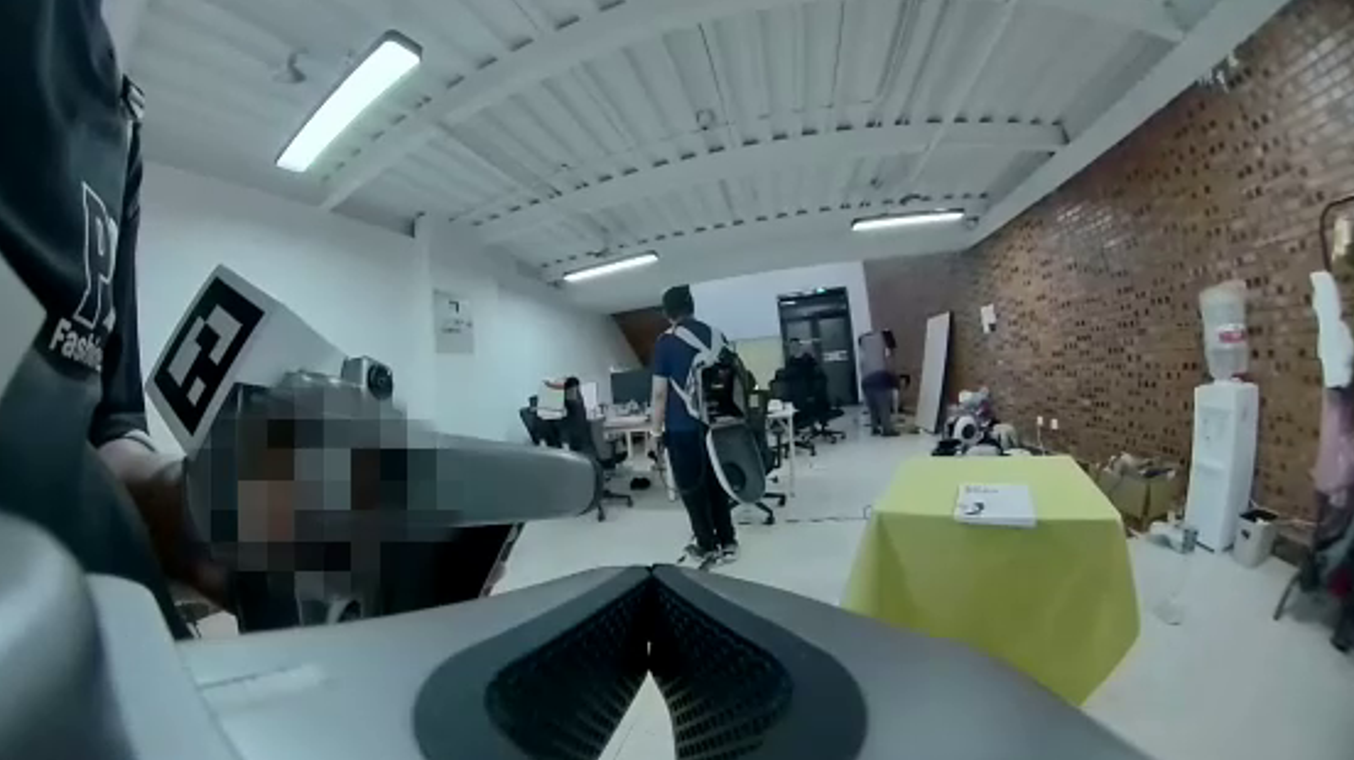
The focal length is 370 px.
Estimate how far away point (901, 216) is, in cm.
306.2
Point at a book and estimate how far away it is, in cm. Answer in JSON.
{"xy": [984, 503], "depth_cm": 69.9}
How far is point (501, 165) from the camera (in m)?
2.479
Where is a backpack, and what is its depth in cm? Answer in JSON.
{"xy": [717, 373], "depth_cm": 199.9}
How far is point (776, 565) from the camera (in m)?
2.014
